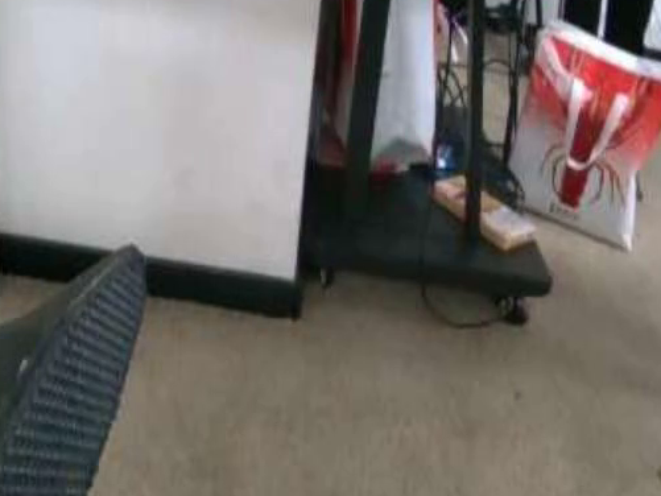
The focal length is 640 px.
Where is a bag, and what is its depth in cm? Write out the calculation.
Location: (600, 103)
Edges: (521, 113), (649, 153)
Size in the image = √((649 - 521)² + (153 - 113)²) = 134 px
True size ≈ 26.0 cm
Distance from the camera = focal length × true size / size in the image = 640 × 26.0 / 134 = 124.2 cm
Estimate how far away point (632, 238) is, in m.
1.40
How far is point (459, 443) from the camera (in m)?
0.82
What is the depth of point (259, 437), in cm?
76.7
